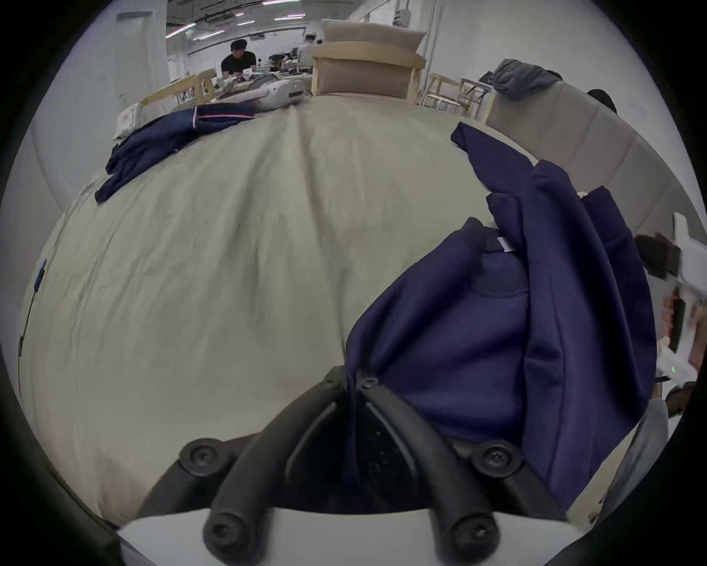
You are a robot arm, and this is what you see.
camera range to the surface at [192, 207] ... 16.4 cm.
the surface at [277, 179] camera distance ... 19.2 cm.
camera-to-surface at [185, 195] distance ... 17.5 cm.
